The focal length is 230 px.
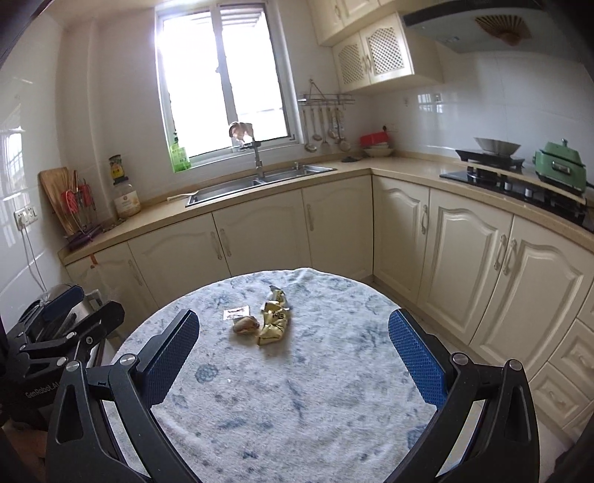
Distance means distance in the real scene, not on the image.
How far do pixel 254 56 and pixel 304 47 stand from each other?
38.2 centimetres

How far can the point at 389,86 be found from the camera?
1.214m

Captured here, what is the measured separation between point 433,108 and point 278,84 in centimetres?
113.4

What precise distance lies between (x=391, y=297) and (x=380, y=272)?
0.578 feet

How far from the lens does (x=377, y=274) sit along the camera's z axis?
4.633ft

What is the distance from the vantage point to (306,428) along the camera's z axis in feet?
0.673

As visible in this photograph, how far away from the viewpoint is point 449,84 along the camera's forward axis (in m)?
0.894

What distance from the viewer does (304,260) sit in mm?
1206

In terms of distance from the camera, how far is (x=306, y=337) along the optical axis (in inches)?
13.45

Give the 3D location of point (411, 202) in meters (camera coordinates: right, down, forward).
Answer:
(0.564, -0.197, 0.964)

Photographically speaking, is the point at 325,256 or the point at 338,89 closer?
the point at 325,256

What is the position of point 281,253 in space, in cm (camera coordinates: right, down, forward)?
(-5.1, 4.5, 114.1)

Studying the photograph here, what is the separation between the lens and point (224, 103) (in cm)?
134.3

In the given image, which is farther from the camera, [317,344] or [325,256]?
[325,256]

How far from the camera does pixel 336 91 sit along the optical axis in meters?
1.469

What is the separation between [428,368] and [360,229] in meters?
1.260

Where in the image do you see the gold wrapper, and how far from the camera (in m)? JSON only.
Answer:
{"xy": [274, 322], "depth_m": 0.358}

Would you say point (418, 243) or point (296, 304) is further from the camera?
point (418, 243)
